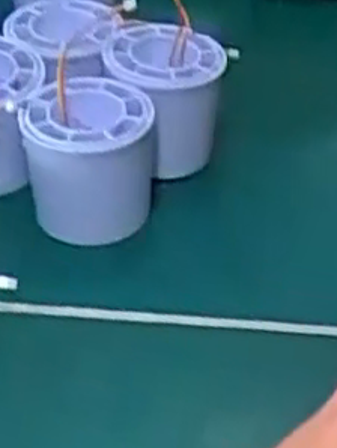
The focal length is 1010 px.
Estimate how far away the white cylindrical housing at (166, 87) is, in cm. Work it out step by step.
Edge pixels: (163, 23), (163, 179)
Actual size: about 7.3 cm
Size in the image = 179 - 23 = 156 px
Distance = focal length * actual size / size in the image = 1010 * 7.3 / 156 = 47.3 cm
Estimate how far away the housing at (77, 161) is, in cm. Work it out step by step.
Edge pixels: (85, 76), (85, 246)
Actual size: about 7.3 cm
Size in the image = 246 - 76 = 170 px
Distance = focal length * actual size / size in the image = 1010 * 7.3 / 170 = 43.4 cm
